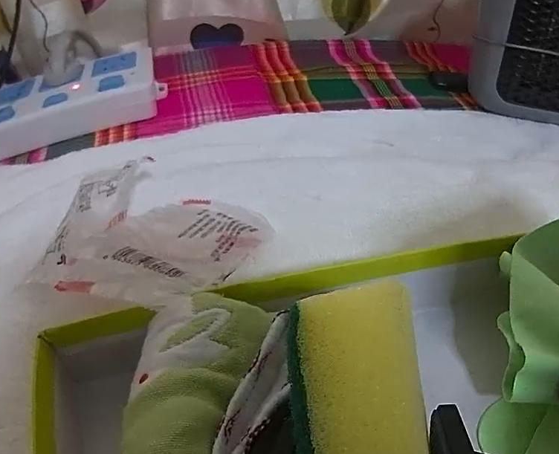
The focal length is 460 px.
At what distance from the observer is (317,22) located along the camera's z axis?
389mm

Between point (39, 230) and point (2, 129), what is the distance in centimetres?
11.4

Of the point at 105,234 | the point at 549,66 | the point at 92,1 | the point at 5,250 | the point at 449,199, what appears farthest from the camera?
the point at 92,1

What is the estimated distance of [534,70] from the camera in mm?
283

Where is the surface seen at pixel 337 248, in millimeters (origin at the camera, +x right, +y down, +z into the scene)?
(25, 9, 197)

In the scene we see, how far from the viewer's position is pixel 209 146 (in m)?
0.259

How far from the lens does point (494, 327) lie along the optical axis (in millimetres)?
164

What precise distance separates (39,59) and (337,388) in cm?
36.1

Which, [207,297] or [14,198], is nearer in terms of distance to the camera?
[207,297]

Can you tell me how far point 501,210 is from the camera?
0.222 m

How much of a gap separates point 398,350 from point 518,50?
279 millimetres

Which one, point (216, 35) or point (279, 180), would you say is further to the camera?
point (216, 35)

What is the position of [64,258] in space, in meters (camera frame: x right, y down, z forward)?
(-0.081, 0.009, 0.157)

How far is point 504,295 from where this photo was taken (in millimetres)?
174

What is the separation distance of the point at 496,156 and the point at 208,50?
252 millimetres

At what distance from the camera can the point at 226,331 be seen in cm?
12.1

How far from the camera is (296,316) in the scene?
9.6 cm

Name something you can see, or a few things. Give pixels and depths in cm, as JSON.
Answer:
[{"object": "grey heater", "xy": [550, 35], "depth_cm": 26.5}, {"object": "crumpled plastic wrapper", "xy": [147, 243], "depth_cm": 16.6}, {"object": "white power strip", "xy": [21, 122], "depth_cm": 26.9}]
